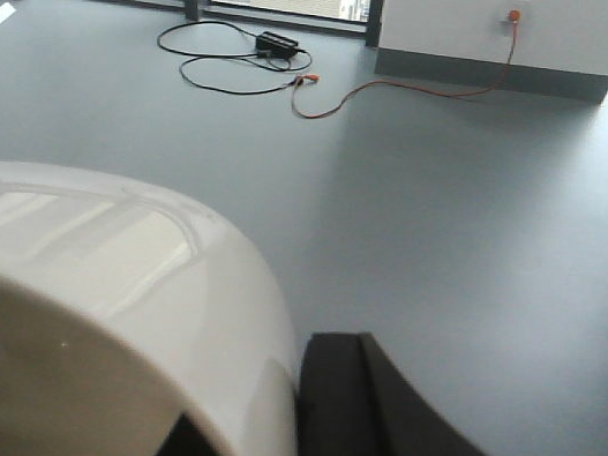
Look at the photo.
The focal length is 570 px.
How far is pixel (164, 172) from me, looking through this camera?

174.9 cm

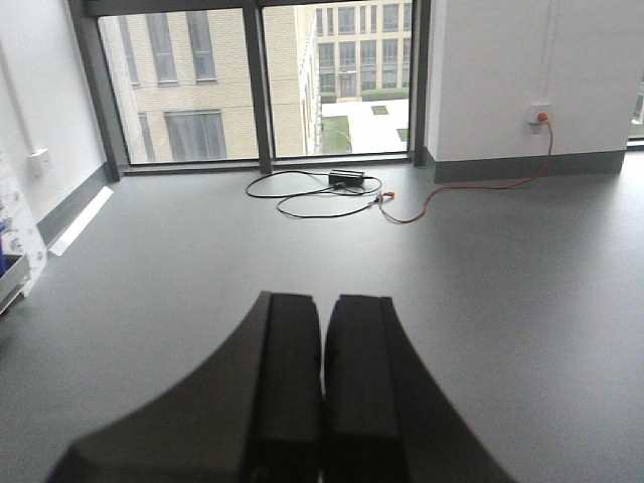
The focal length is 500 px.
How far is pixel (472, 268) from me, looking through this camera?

168.7 cm

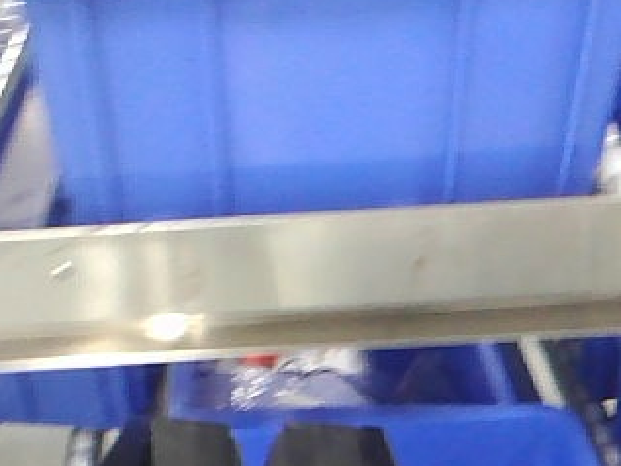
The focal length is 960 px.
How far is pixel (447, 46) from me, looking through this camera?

55.1 cm

